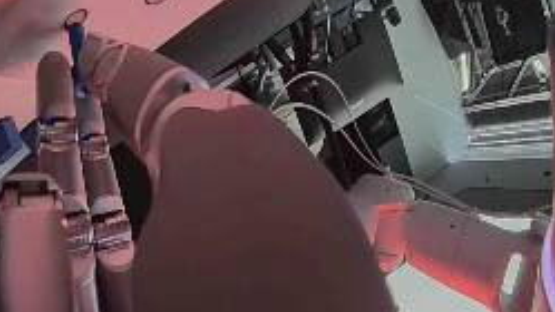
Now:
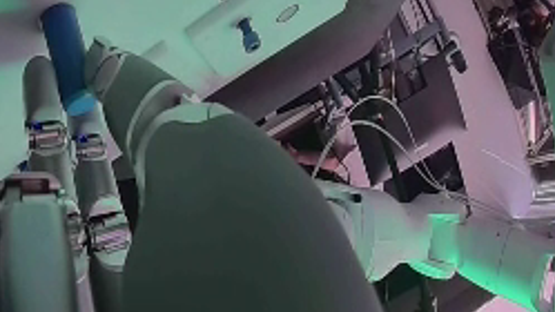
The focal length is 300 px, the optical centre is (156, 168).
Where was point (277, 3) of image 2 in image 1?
out of view
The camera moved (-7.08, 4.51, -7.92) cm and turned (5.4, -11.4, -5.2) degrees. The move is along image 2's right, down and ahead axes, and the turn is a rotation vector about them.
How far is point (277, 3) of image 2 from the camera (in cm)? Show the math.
Same point in image 1: out of view, so can't triangulate
Estimated depth ~ 20.7 cm
